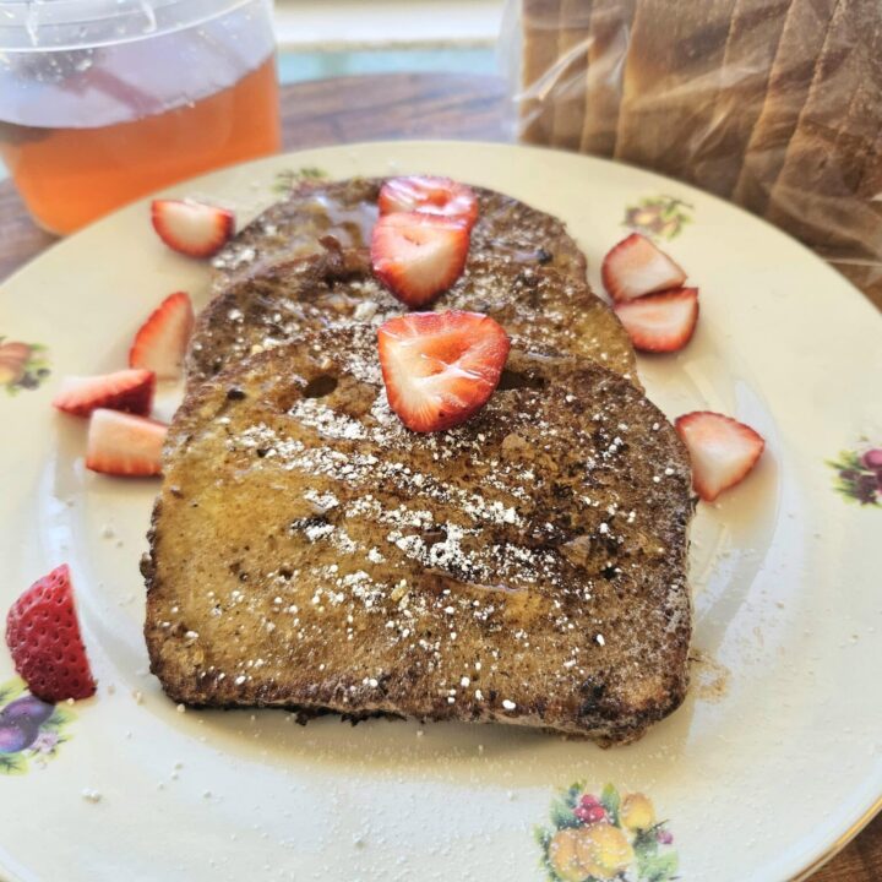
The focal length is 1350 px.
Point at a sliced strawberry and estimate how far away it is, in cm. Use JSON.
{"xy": [49, 640], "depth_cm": 27.9}
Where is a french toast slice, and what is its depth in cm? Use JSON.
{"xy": [422, 545], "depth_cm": 28.4}
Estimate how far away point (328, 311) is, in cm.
33.5
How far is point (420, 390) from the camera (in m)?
0.299
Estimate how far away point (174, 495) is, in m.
0.296
